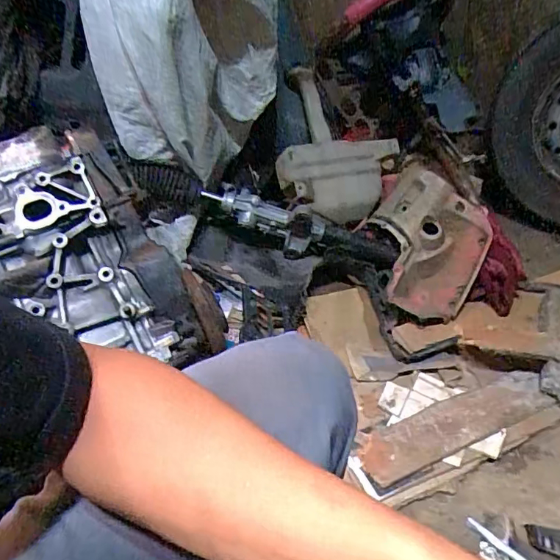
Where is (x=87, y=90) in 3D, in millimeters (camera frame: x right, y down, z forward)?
(-354, -347, 886)

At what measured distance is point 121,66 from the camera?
0.838 m

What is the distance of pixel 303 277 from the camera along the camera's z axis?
103.4cm

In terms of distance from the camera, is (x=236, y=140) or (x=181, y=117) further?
(x=236, y=140)

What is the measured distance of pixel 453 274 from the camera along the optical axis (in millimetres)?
1023

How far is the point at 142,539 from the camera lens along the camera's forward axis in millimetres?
323

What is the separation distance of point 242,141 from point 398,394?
2.061 feet

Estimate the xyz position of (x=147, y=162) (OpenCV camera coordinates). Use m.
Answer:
(-0.258, -0.230, 0.941)

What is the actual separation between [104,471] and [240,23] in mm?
810

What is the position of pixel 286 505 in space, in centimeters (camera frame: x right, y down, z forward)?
(0.3, 10.8, 23.2)

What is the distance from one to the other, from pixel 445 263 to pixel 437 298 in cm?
7.5

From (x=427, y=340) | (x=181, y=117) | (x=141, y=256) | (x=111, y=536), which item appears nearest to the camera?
(x=111, y=536)

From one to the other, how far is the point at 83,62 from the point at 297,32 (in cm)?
38.6

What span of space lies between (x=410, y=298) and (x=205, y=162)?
0.514m

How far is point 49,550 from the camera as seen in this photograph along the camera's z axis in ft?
1.062

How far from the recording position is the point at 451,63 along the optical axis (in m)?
1.038

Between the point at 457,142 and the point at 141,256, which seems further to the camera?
the point at 457,142

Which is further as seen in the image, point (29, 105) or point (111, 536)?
point (29, 105)

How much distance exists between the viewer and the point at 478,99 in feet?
3.756

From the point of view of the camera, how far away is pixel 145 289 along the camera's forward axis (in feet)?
2.440

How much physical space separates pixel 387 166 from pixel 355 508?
1.025 metres

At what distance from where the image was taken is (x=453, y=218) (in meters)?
1.005

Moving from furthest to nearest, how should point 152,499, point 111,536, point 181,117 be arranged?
point 181,117, point 111,536, point 152,499
